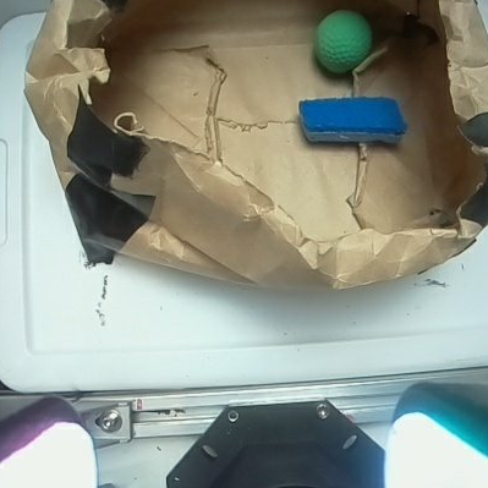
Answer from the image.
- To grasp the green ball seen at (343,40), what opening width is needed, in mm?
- ~46 millimetres.
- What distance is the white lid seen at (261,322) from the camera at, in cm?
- ~29.6 centimetres.
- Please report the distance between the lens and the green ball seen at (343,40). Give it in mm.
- ~285 millimetres.
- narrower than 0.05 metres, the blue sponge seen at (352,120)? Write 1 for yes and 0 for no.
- 1
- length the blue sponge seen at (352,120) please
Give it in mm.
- ~75 millimetres.
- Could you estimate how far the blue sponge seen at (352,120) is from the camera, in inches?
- ~11.2 inches.
